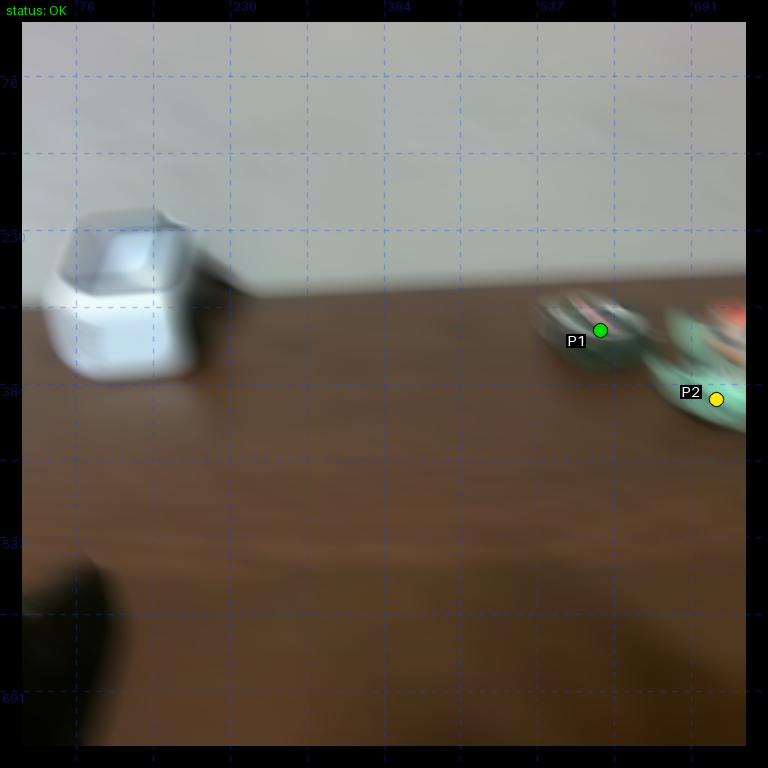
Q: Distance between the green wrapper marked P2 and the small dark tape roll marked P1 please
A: 10.3 cm
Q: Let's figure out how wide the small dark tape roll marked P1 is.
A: 7.6 cm
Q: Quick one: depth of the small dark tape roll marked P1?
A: 47.8 cm
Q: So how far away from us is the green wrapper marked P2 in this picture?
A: 40.5 cm
